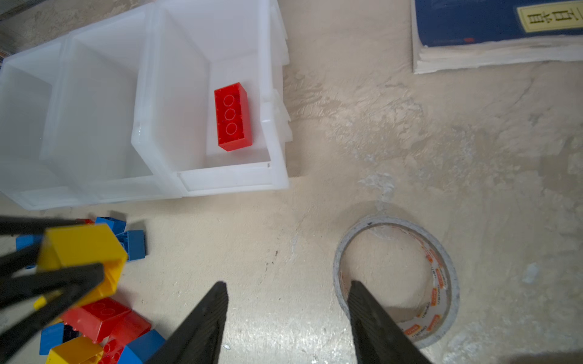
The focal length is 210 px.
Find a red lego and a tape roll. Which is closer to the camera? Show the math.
Red lego: pixel (231, 104), depth ≈ 22.5 cm
Tape roll: pixel (428, 326), depth ≈ 15.5 cm
Compare the depths: 15.5 < 22.5
Closer to the camera: tape roll
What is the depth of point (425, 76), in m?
0.204
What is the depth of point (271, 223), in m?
0.219
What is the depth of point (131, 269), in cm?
25.4
